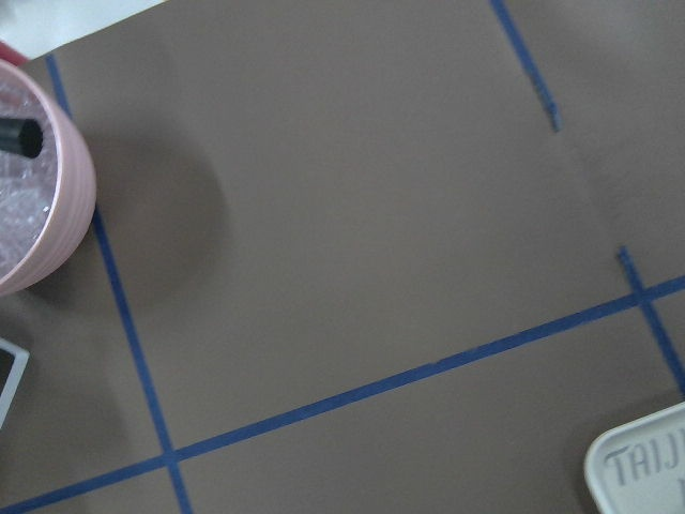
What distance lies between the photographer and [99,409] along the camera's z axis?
1.386 ft

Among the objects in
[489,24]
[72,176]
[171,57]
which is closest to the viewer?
[72,176]

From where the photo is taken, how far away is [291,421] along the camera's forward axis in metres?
0.400

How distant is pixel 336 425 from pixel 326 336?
0.231 ft

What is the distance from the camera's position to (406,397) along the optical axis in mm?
393

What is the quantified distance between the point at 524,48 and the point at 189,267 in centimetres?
33.2

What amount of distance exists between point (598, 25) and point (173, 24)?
1.198 feet

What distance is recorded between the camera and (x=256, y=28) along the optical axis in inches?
17.23

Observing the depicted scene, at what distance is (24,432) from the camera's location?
1.404ft

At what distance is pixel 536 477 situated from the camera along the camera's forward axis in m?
0.378

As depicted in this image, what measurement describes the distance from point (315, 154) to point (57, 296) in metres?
0.256

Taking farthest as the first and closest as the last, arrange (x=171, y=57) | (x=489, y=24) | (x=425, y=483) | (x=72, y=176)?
(x=171, y=57), (x=489, y=24), (x=425, y=483), (x=72, y=176)

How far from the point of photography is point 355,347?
40.2cm

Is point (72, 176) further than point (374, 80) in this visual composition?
No

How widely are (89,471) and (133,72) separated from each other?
34.7 cm

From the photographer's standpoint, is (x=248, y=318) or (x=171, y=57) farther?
(x=171, y=57)

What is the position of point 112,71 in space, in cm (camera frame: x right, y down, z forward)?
(-20.7, -17.0, 44.8)

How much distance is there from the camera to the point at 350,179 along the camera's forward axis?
1.365 feet

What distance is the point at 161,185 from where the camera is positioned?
0.432 m

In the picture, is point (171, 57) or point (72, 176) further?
point (171, 57)

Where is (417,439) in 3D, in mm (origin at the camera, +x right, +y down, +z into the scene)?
(59, 141, 390)

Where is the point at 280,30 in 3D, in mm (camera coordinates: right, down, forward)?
(-54, -200, 435)

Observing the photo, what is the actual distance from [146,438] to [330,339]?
17.4cm
